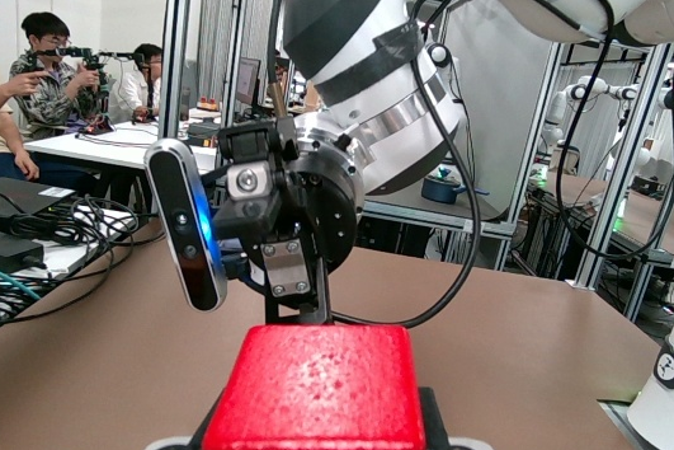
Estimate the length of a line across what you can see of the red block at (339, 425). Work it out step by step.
Real size: about 4.7 cm
Opposite edges: (210, 425), (422, 425)
Size in pixels = 422 - 210 = 212 px
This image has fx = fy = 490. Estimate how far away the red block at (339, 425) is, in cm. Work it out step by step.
Depth = focal length * real size / size in pixels = 490 * 4.7 / 212 = 10.9 cm
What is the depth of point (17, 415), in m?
0.563
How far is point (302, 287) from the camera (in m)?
0.388
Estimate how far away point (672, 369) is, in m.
0.728
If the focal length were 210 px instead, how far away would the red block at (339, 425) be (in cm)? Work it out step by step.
Depth = focal length * real size / size in pixels = 210 * 4.7 / 212 = 4.7 cm
